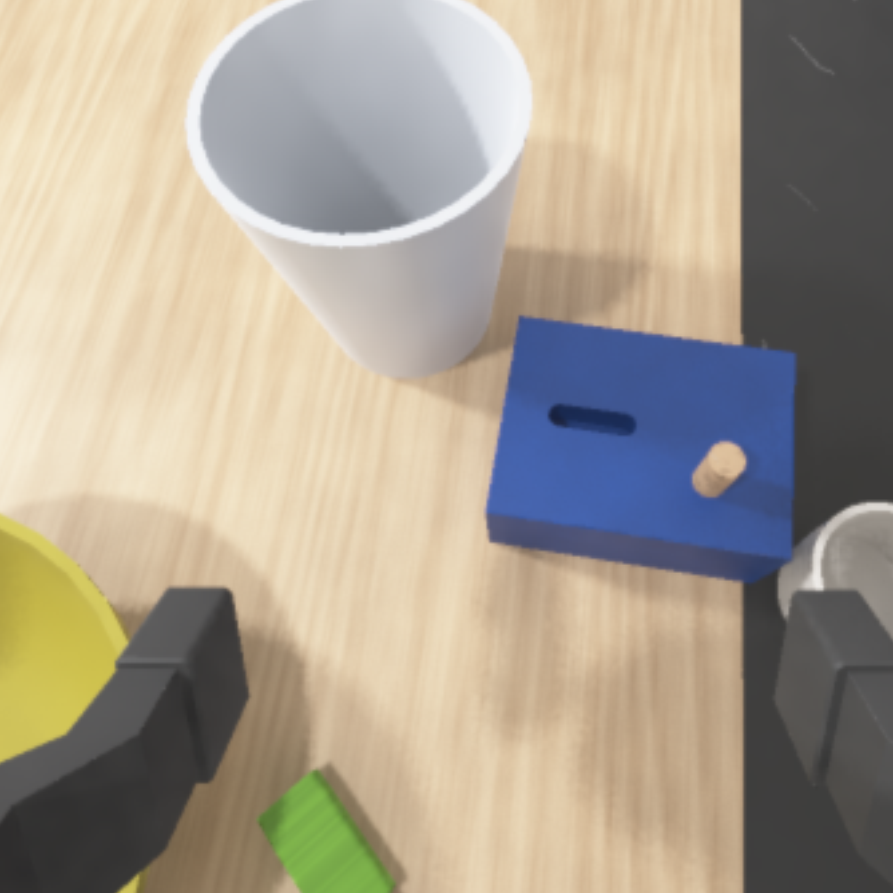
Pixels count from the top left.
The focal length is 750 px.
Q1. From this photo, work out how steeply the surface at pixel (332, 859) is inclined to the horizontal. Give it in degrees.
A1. Approximately 0 degrees

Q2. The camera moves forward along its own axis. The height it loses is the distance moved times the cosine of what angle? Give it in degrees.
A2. Approximately 20 degrees

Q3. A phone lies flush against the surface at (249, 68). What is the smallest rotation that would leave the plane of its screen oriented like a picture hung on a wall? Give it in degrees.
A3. Approximately 8 degrees

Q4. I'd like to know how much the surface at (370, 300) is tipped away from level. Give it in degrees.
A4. Approximately 83 degrees

